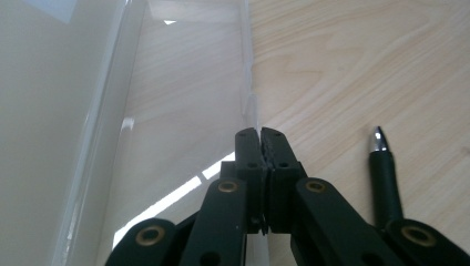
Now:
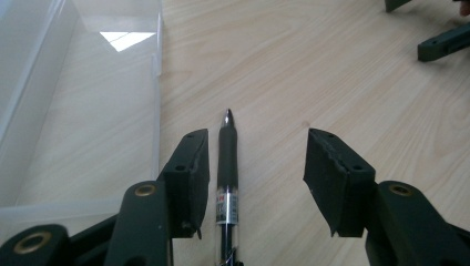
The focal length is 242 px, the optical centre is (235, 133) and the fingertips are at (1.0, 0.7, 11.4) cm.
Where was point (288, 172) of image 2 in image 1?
[454, 214]
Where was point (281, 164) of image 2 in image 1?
[442, 203]
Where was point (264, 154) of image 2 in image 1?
[421, 187]
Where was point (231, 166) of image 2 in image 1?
[394, 202]
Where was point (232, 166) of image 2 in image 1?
[395, 202]
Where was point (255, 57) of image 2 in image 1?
[392, 57]
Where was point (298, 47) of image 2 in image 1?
[442, 46]
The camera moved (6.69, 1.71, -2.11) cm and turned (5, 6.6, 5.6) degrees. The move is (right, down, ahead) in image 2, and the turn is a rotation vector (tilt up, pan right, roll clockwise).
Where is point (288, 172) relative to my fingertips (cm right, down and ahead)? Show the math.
In image 1: (454, 214)
Lens distortion: small
Corrected for the turn = (454, 214) rotated by (-5, -6.6, -5.6) degrees = (420, 210)
Parallax in x = 420 − 288 = 132 px
Pixels from centre = 420 − 235 = 185 px
Depth = (focal length × move right − pixels from centre × move ahead) ÷ parallax = (242 × 6.69 − 185 × (-2.11)) ÷ 132 = (1618.98 − (-390.35)) ÷ 132 = 2009.33 ÷ 132 = 15.2 cm
Right of the camera = (x − centre x) × depth ÷ focal length = (288 − 235) × 15.2 ÷ 242 = 3.3 cm
Down from the camera = (y − centre y) × depth ÷ focal length = (172 − 133) × 15.2 ÷ 242 = 2.4 cm
From the fingertips = (right, down, depth) − fingertips = (3.3, 2.4, 15.2) − (1.0, 0.7, 11.4) = (2.3, 1.7, 3.8) cm
Is that point where the fingertips would close? no
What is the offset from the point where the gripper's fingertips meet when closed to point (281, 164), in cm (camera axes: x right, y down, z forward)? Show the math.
In image 1: (442, 203)
Lens distortion: small
Corrected for the turn = (442, 203) rotated by (-5, -6.6, -5.6) degrees = (408, 201)
Parallax in x = 408 − 281 = 127 px
Pixels from centre = 408 − 235 = 173 px
Depth = (focal length × move right − pixels from centre × move ahead) ÷ parallax = (242 × 6.69 − 173 × (-2.11)) ÷ 127 = (1618.98 − (-365.03)) ÷ 127 = 1984.01 ÷ 127 = 15.6 cm
Right of the camera = (x − centre x) × depth ÷ focal length = (281 − 235) × 15.6 ÷ 242 = 3.0 cm
Down from the camera = (y − centre y) × depth ÷ focal length = (164 − 133) × 15.6 ÷ 242 = 2.0 cm
From the fingertips = (right, down, depth) − fingertips = (3.0, 2.0, 15.6) − (1.0, 0.7, 11.4) = (2.0, 1.3, 4.2) cm
Is that point where the fingertips would close? no
